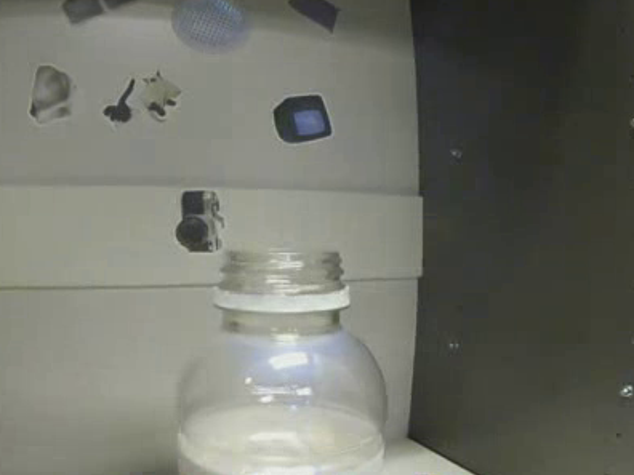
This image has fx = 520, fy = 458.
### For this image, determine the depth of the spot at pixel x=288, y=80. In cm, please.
41.5 cm

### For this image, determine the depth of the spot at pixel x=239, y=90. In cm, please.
39.8 cm

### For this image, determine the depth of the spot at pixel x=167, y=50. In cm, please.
37.6 cm

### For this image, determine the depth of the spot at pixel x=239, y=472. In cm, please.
12.2 cm

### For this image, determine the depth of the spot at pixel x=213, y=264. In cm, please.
37.5 cm

